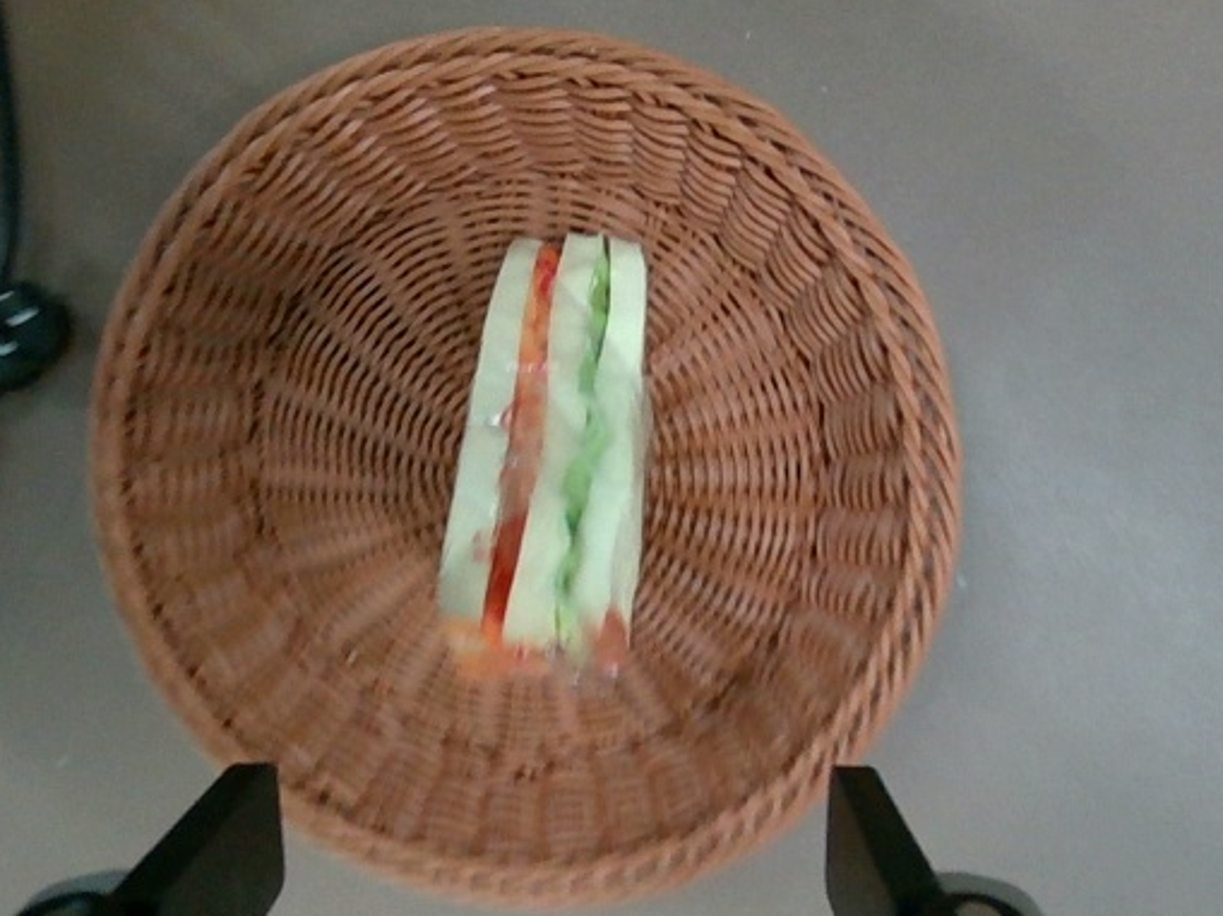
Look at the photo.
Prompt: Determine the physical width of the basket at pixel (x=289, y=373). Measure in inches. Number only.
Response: 11.5

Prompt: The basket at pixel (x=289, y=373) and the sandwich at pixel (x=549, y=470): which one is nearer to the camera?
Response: sandwich

